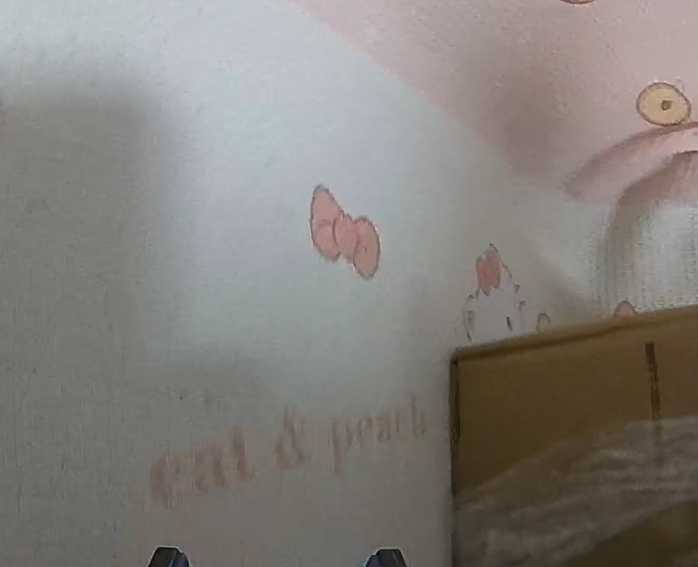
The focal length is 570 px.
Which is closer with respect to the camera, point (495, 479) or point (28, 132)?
point (28, 132)

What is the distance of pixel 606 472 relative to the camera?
0.239 m

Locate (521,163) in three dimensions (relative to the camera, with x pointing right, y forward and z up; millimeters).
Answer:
(162, 511, 119)

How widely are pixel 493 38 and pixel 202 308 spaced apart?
1.142 feet

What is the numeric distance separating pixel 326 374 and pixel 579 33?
388 mm

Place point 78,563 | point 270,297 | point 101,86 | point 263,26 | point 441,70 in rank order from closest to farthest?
point 78,563, point 101,86, point 270,297, point 263,26, point 441,70

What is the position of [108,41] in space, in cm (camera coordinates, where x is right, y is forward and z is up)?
(-7.5, 16.5, 8.5)

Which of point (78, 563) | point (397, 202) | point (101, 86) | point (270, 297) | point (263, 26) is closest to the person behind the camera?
point (78, 563)

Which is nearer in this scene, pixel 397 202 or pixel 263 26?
pixel 263 26

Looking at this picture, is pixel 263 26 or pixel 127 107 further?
pixel 263 26

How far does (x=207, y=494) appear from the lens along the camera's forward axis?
154 millimetres

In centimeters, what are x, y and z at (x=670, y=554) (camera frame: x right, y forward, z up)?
(15.4, 20.8, -11.3)

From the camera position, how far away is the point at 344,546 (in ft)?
0.659

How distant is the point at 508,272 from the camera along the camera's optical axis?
0.435 metres

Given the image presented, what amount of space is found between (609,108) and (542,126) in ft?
0.270

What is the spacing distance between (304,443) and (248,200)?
9.1cm

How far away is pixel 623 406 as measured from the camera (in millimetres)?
247

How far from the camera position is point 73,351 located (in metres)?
0.131

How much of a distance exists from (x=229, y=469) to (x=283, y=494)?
0.026 meters

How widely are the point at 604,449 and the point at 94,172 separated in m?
0.243

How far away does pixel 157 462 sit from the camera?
14.3 cm

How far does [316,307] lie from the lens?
0.221 metres

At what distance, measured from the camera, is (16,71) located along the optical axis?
0.134m
